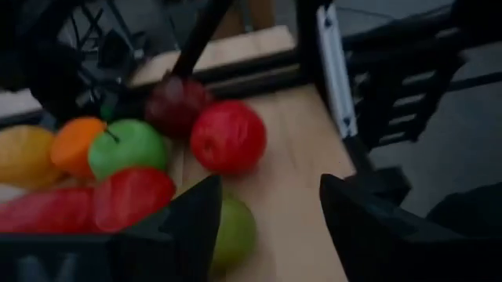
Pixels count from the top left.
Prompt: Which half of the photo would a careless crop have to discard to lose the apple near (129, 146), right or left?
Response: left

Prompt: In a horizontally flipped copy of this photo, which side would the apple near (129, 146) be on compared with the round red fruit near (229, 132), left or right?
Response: right

